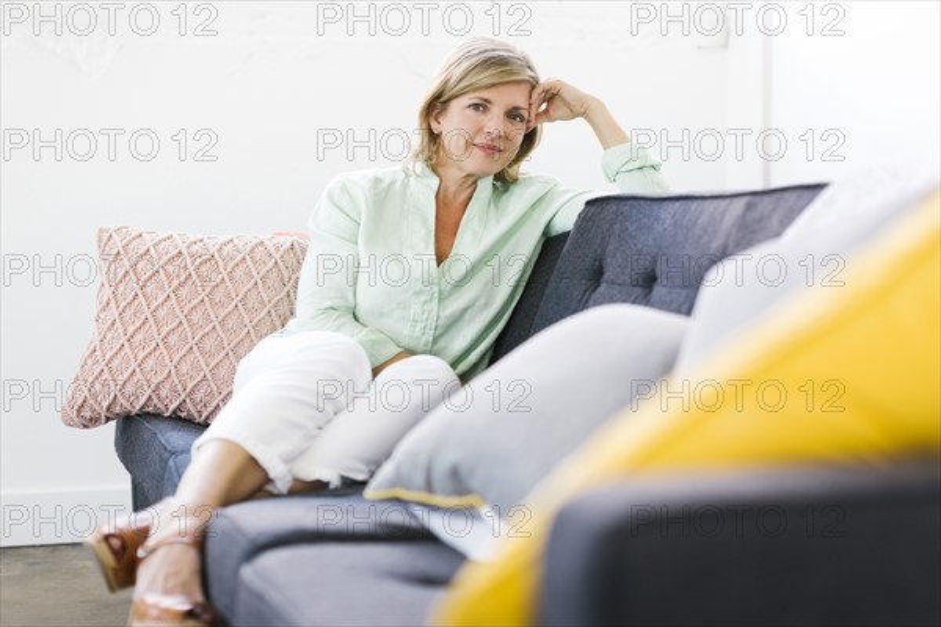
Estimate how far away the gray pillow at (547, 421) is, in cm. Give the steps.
Endpoints: (366, 496), (689, 320)
Real span ≈ 43.3 cm
Apparent span = √((689 − 366)² + (496 − 320)²) = 368 px
Focal length ≈ 2050 px
Distance from the camera = focal length × real span ÷ apparent span = 2050 × 43.3 ÷ 368 = 241.2 cm
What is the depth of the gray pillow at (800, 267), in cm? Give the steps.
Endpoints: (675, 368), (940, 175)
Real span ≈ 37.1 cm
Apparent span = √((940 − 675)² + (368 − 175)²) = 328 px
Distance from the camera = focal length × real span ÷ apparent span = 2050 × 37.1 ÷ 328 = 231.9 cm
